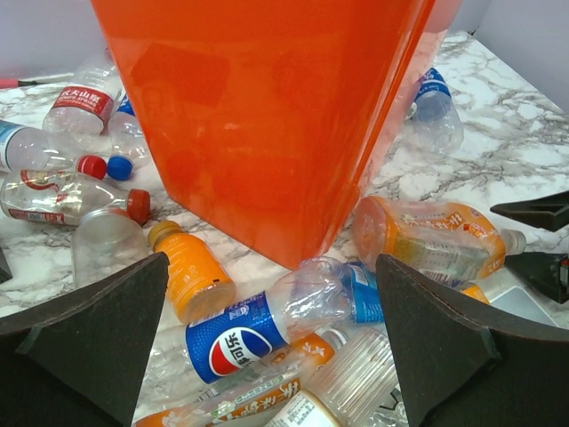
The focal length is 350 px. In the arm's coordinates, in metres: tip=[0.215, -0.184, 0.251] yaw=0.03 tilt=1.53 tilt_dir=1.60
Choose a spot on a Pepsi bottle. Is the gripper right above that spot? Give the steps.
Pepsi bottle: at (198, 353)
Where the gripper would land: (258, 370)
Gap right in the image ≈ -0.050 m
Gap up in the image ≈ 0.008 m
Image right, in the arm's axes = (cos(yaw), sin(yaw)) = (cos(0.03), sin(0.03)) = (1.000, 0.030)
Image up, in the arm's axes = (-sin(yaw), cos(yaw)) = (-0.030, 1.000)
Move = gap right × image right + gap up × image up = -0.050 × (1.000, 0.030) + 0.008 × (-0.030, 1.000) = (-0.050, 0.007) m
New position = tip + move = (0.215, -0.184) + (-0.050, 0.007) = (0.165, -0.177) m
Distance to move = √((-0.050)² + 0.007²) = 0.050 m
Lined up (within 0.02 m)? 0.050 ≥ 0.02, so no
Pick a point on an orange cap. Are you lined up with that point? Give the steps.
Orange cap: at (139, 197)
Where the gripper would land: (258, 370)
Gap right in the image ≈ -0.150 m
Gap up in the image ≈ 0.192 m
Image right, in the arm's axes = (cos(yaw), sin(yaw)) = (cos(0.03), sin(0.03)) = (1.000, 0.030)
Image up, in the arm's axes = (-sin(yaw), cos(yaw)) = (-0.030, 1.000)
Move = gap right × image right + gap up × image up = -0.150 × (1.000, 0.030) + 0.192 × (-0.030, 1.000) = (-0.156, 0.188) m
New position = tip + move = (0.215, -0.184) + (-0.156, 0.188) = (0.059, 0.004) m
Distance to move = √((-0.156)² + 0.188²) = 0.244 m
Lined up (within 0.02 m)? 0.244 ≥ 0.02, so no
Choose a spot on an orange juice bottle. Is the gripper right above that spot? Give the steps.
Orange juice bottle: at (200, 291)
Where the gripper would land: (258, 370)
Gap right in the image ≈ -0.057 m
Gap up in the image ≈ 0.066 m
Image right, in the arm's axes = (cos(yaw), sin(yaw)) = (cos(0.03), sin(0.03)) = (1.000, 0.030)
Image up, in the arm's axes = (-sin(yaw), cos(yaw)) = (-0.030, 1.000)
Move = gap right × image right + gap up × image up = -0.057 × (1.000, 0.030) + 0.066 × (-0.030, 1.000) = (-0.059, 0.064) m
New position = tip + move = (0.215, -0.184) + (-0.059, 0.064) = (0.156, -0.120) m
Distance to move = √((-0.059)² + 0.064²) = 0.087 m
Lined up (within 0.02 m)? 0.087 ≥ 0.02, so no
